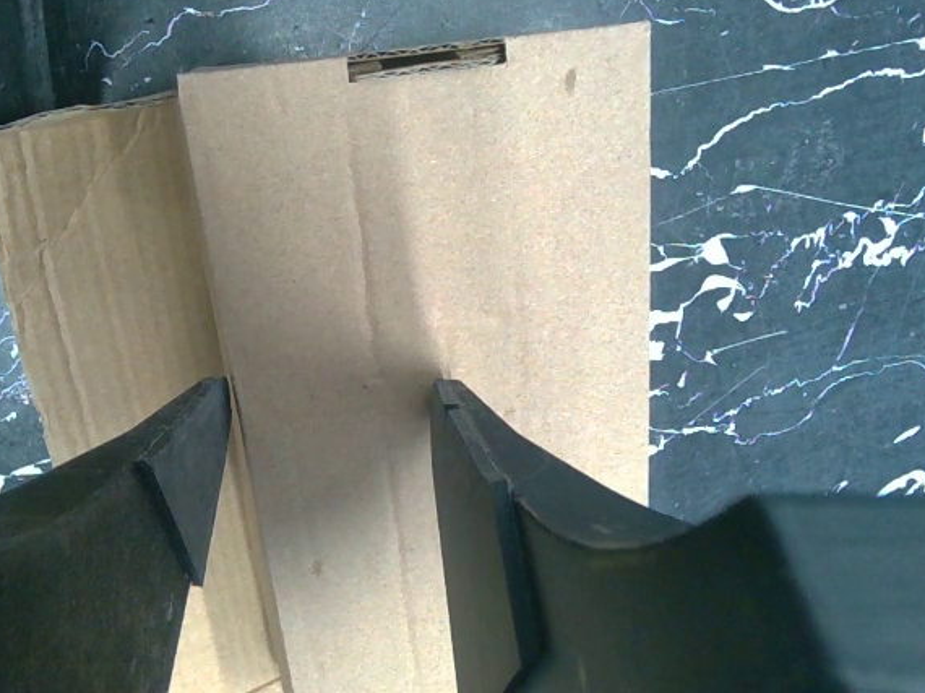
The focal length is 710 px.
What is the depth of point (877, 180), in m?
0.210
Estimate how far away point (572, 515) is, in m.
0.074
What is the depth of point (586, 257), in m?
0.145
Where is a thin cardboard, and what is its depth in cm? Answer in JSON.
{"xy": [424, 198], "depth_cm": 13.6}
